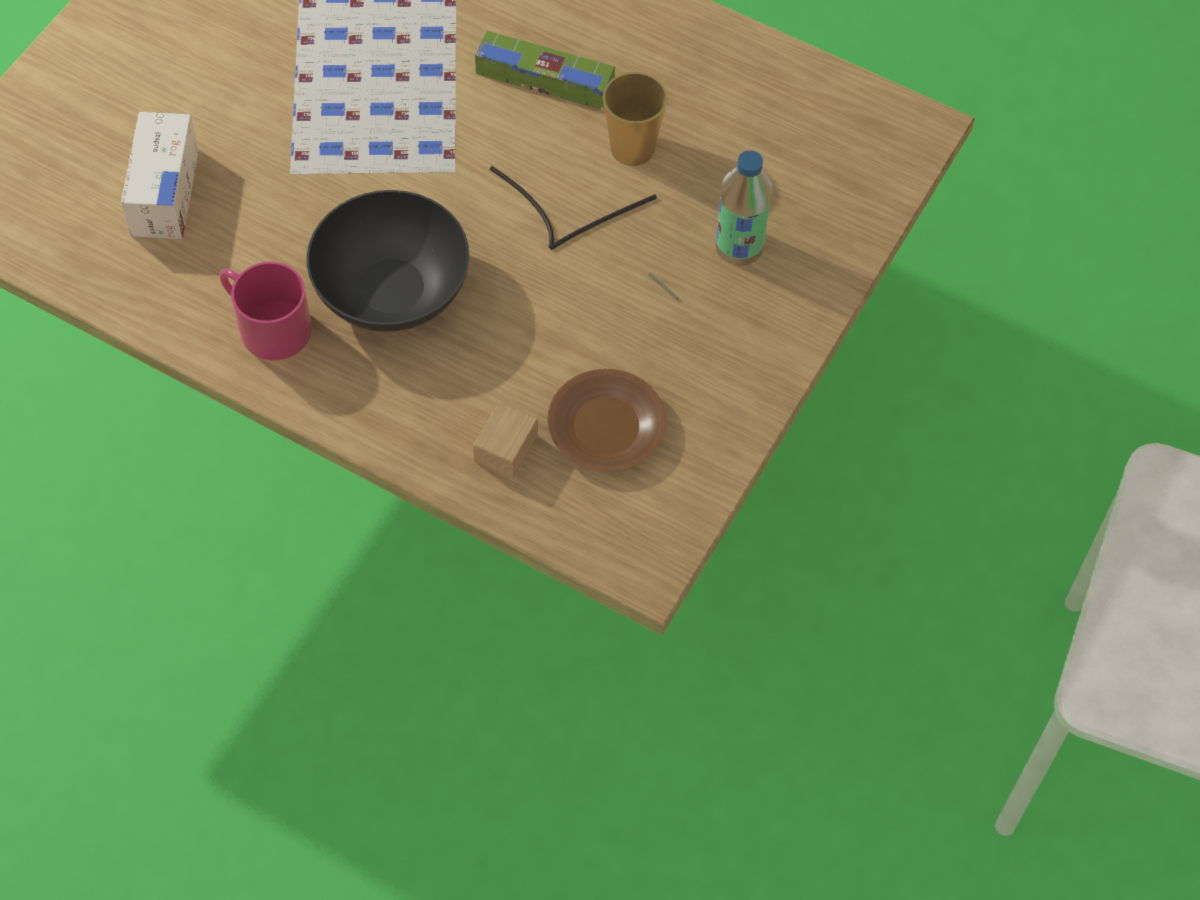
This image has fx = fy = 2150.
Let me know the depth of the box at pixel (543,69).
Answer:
2.8 m
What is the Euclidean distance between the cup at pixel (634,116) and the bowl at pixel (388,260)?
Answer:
0.4 m
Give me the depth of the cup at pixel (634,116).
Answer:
2.8 m
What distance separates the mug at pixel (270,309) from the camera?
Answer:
2.6 m
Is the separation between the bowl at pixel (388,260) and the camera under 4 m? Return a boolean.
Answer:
true
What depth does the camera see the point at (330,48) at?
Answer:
2.8 m
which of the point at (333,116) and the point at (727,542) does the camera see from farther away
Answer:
the point at (727,542)
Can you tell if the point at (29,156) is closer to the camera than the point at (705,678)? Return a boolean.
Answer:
true
